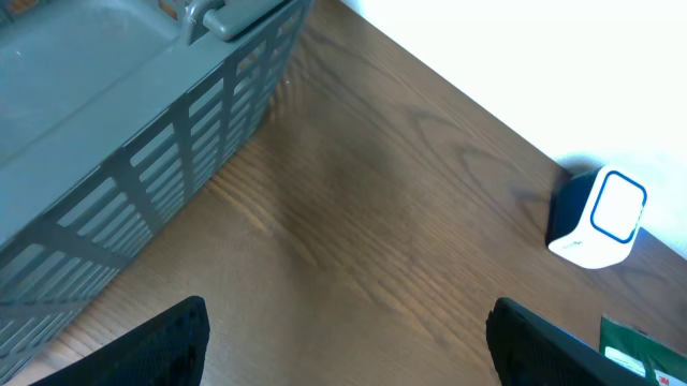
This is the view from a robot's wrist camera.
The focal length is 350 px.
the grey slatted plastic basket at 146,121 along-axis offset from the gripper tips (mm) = 40
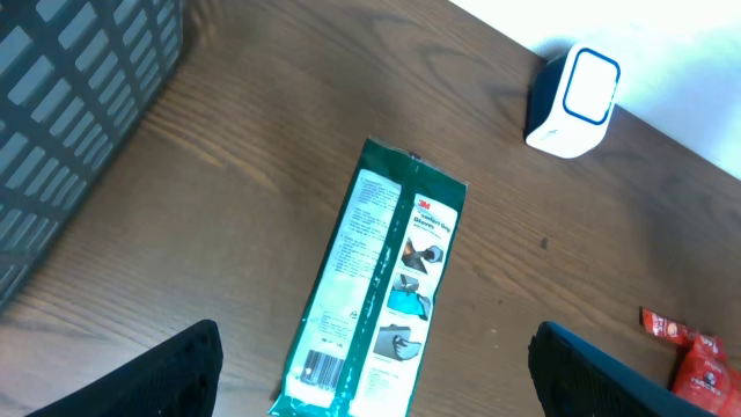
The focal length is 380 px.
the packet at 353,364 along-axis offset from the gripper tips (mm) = 194
